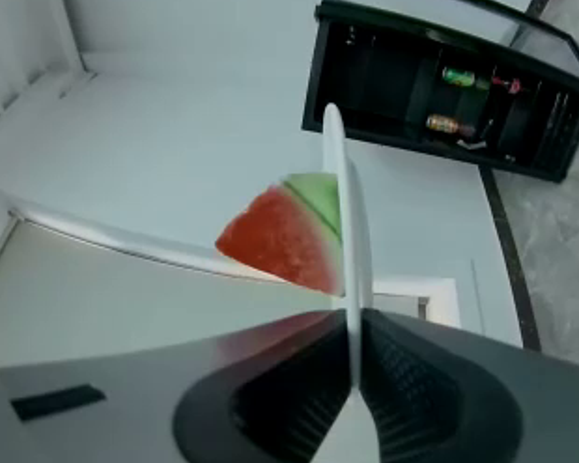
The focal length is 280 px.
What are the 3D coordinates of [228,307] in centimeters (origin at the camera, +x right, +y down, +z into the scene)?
(-24.2, 29.8, 115.4)

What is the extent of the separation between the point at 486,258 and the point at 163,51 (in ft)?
6.936

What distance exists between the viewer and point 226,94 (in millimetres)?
1638

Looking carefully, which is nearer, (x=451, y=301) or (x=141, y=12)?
(x=451, y=301)

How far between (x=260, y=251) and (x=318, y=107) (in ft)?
2.710

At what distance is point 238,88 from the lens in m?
1.664

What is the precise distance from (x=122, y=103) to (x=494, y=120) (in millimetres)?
2079

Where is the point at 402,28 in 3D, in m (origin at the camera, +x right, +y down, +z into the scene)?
(0.292, -0.566, 0.615)

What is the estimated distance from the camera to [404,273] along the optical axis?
1.057m

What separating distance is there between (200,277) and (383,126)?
943 mm

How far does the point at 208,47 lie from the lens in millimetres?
1446

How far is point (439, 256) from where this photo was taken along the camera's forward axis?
108.1 centimetres

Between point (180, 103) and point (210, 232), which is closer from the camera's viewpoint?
point (210, 232)

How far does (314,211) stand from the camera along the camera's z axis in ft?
0.369

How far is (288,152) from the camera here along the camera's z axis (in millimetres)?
1390

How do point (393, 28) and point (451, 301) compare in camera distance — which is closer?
point (393, 28)

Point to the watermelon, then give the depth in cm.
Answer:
(284, 230), 11.5 cm

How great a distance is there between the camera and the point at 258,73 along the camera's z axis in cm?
154.4

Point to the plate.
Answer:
(352,234)
